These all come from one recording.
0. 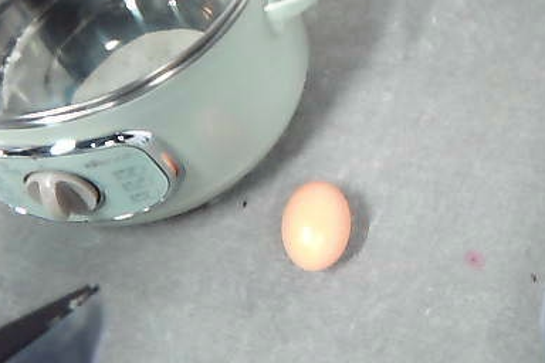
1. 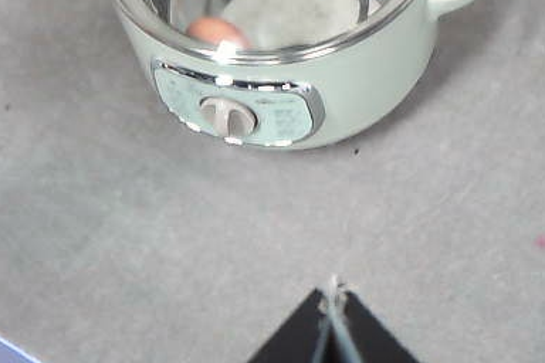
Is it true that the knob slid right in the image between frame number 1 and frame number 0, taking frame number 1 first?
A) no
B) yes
A

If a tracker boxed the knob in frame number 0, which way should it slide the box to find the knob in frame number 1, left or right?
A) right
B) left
A

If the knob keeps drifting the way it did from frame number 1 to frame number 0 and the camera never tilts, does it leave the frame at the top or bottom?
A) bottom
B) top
A

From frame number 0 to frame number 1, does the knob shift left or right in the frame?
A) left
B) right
B

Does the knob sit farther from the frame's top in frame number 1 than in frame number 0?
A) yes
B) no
B

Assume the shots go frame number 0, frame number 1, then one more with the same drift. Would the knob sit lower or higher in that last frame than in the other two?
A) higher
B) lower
A

